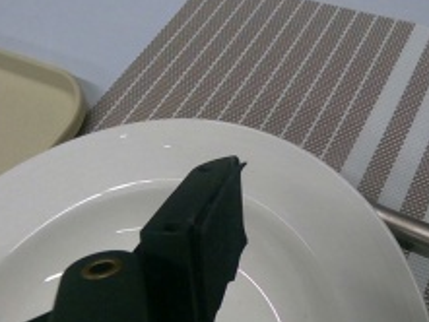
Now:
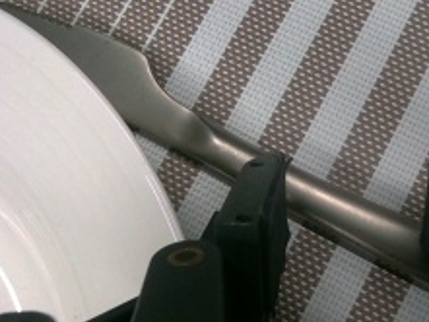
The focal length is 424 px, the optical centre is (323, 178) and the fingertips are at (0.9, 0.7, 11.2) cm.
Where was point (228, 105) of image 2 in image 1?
[376, 192]
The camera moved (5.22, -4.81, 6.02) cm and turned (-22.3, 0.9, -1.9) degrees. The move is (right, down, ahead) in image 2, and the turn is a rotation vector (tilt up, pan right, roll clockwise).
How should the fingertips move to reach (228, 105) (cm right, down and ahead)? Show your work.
Match in image 1: (376, 192)
Lens distortion: small
With the camera's turn undone = (376, 192) rotated by (22.3, -0.9, 1.9) degrees = (375, 22)
Shift in x = 375 − 228 = 147 px
Pixels from centre = 375 − 323 = 52 px
Depth = (focal length × move right − pixels from centre × move ahead) ÷ shift = (424 × 5.22 − 52 × 6.02) ÷ 147 = (2213.28 − 313.04) ÷ 147 = 1900.24 ÷ 147 = 12.9 cm
Right of the camera = (x − centre x) × depth ÷ focal length = (228 − 323) × 12.9 ÷ 424 = -2.9 cm
Down from the camera = (y − centre y) × depth ÷ focal length = (105 − 178) × 12.9 ÷ 424 = -2.2 cm
From the fingertips = (right, down, depth) − fingertips = (-2.9, -2.2, 12.9) − (0.9, 0.7, 11.2) = (-3.8, -2.9, 1.7) cm
Is that point where the fingertips would close? no
